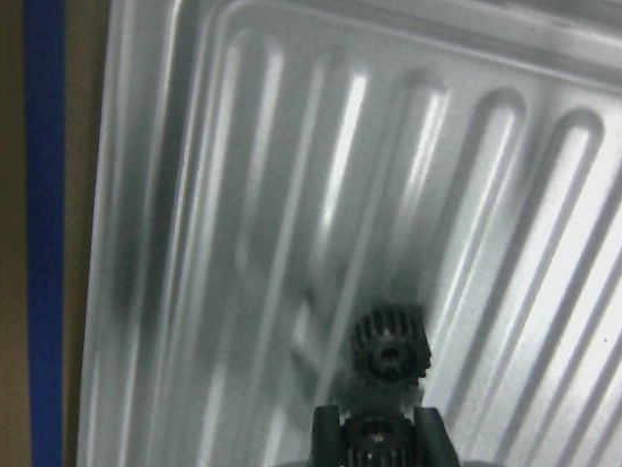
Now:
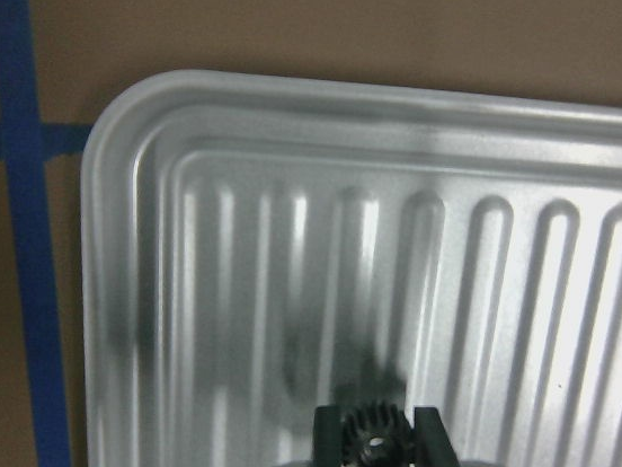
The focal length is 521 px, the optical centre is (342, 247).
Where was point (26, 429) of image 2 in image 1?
[26, 283]
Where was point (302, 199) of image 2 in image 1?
[362, 74]
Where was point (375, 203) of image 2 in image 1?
[446, 94]
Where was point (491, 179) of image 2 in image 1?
[588, 89]
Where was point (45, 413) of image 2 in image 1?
[48, 270]
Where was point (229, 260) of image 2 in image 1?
[267, 133]
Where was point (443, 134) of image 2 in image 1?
[543, 23]
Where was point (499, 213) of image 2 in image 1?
[586, 131]
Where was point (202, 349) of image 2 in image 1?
[223, 229]
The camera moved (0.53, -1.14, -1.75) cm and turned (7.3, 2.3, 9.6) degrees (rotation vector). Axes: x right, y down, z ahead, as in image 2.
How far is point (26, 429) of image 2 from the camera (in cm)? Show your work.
Same point in image 1: (26, 283)
Lens distortion: small
Corrected for the turn = (26, 283) rotated by (-7.3, -2.3, -9.6) degrees = (5, 409)
Shift in x = 5 - 26 = -21 px
Pixels from centre = 5 - 342 = -337 px
Depth = (focal length × move right - pixels from centre × move ahead) / shift = (521 × 0.53 - (-337) × (-1.75)) / (-21) = (276.13 - 589.75) / (-21) = -313.62 / (-21) = 14.9 cm
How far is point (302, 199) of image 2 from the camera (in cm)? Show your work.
Same point in image 1: (362, 74)
Lens distortion: small
Corrected for the turn = (362, 74) rotated by (-7.3, -2.3, -9.6) degrees = (318, 146)
Shift in y = 146 - 199 = -53 px
Pixels from centre = 146 - 247 = -101 px
Depth = (focal length × move down - pixels from centre × move ahead) / shift = (521 × (-1.14) - (-101) × (-1.75)) / (-53) = (-593.94 - 176.75) / (-53) = -770.69 / (-53) = 14.5 cm
